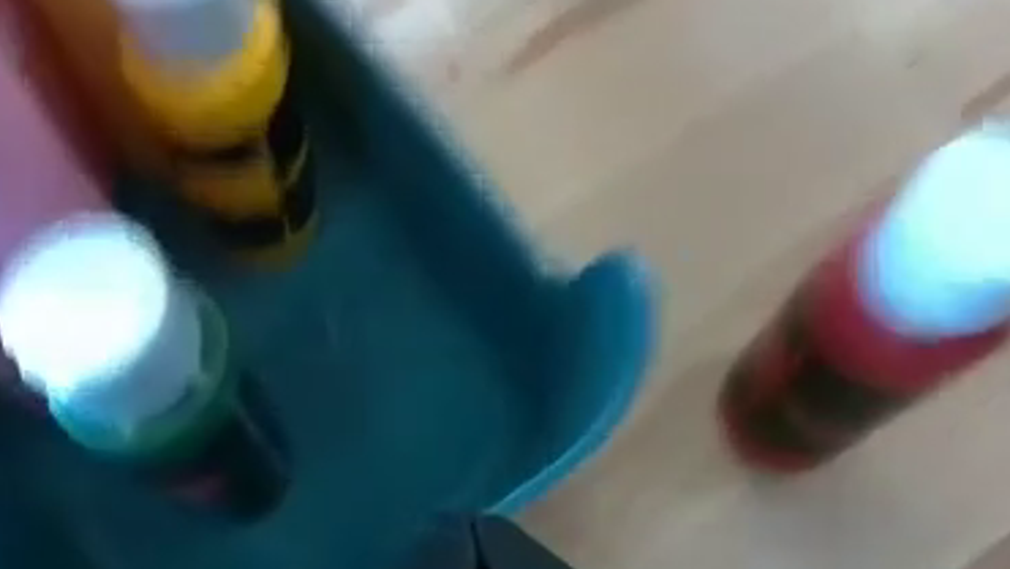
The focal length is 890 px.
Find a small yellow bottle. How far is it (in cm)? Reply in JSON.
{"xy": [200, 12], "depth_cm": 15.7}
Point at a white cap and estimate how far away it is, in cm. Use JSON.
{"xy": [1005, 216], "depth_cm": 13.3}
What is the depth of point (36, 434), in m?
0.229
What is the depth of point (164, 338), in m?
0.133
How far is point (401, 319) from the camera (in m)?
0.238
